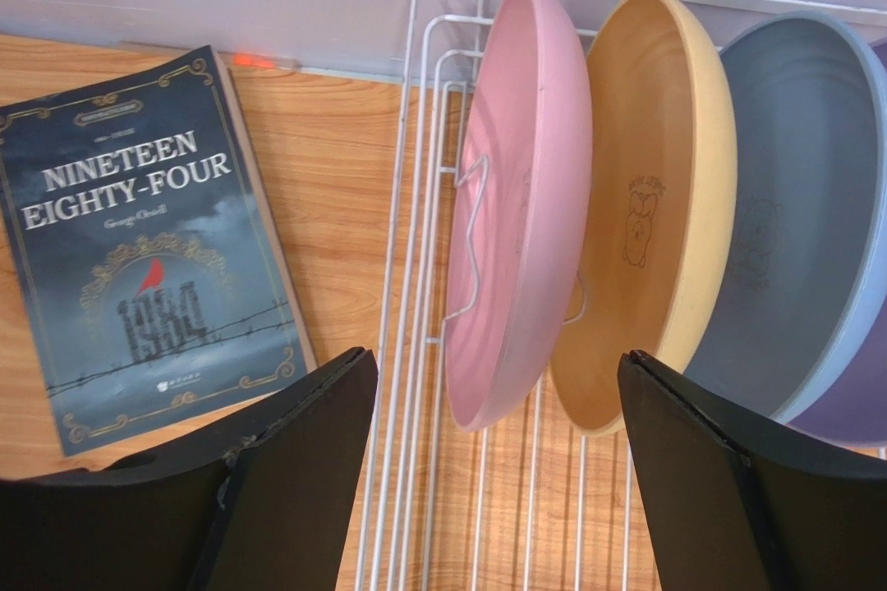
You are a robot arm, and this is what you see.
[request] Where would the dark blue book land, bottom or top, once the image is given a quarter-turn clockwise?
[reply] top
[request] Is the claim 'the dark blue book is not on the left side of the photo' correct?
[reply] no
